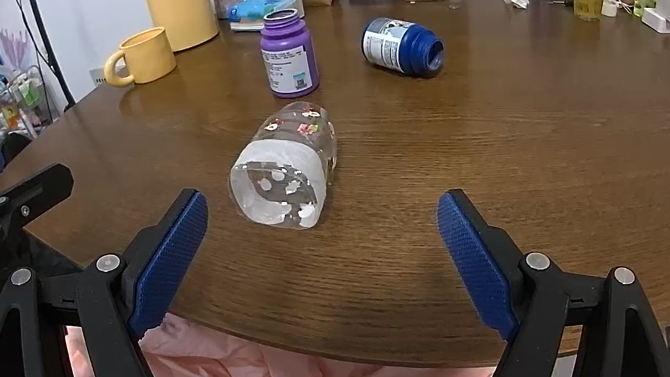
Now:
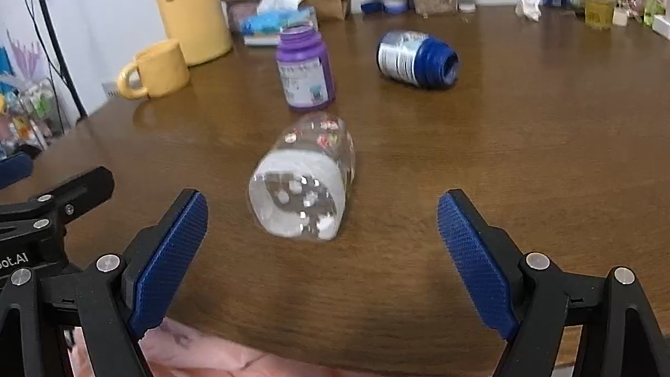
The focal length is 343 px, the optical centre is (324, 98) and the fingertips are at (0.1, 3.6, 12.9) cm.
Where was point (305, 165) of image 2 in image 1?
[286, 155]
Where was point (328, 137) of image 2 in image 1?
[309, 126]
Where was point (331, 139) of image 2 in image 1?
[312, 128]
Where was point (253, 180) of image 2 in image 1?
[234, 169]
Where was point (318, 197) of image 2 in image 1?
[300, 186]
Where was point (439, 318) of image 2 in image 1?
[419, 307]
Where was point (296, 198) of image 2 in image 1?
[278, 186]
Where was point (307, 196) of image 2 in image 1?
[289, 183]
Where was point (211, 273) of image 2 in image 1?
[196, 261]
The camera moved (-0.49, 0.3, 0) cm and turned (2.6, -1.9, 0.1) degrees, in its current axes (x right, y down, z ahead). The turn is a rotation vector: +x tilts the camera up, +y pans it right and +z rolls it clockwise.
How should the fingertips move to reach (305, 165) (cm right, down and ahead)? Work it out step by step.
In image 1: (286, 155)
Lens distortion: small
Without the rotation = (286, 155) rotated by (-2.6, 1.9, -0.1) degrees = (297, 171)
Shift in x = 297 - 305 = -8 px, too small to triangulate
Depth ≈ 22.0 cm
Right of the camera = (x - centre x) * depth / focal length = (305 - 324) * 22.0 / 343 = -1.2 cm
Down from the camera = (y - centre y) * depth / focal length = (165 - 98) * 22.0 / 343 = 4.3 cm
Offset = (right, down, depth) - fingertips = (-1.2, 4.3, 22.0) - (0.1, 3.6, 12.9) = (-1.3, 0.7, 9.1) cm
Is that point where the fingertips would close? no
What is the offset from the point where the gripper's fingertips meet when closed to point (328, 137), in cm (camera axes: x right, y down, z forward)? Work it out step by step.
In image 1: (309, 126)
Lens distortion: small
Without the rotation = (309, 126) rotated by (-2.6, 1.9, -0.1) degrees = (320, 142)
Shift in x = 320 - 328 = -8 px, too small to triangulate
Depth ≈ 25.1 cm
Right of the camera = (x - centre x) * depth / focal length = (328 - 324) * 25.1 / 343 = 0.3 cm
Down from the camera = (y - centre y) * depth / focal length = (137 - 98) * 25.1 / 343 = 2.9 cm
Offset = (right, down, depth) - fingertips = (0.3, 2.9, 25.1) - (0.1, 3.6, 12.9) = (0.2, -0.7, 12.2) cm
Is that point where the fingertips would close? no
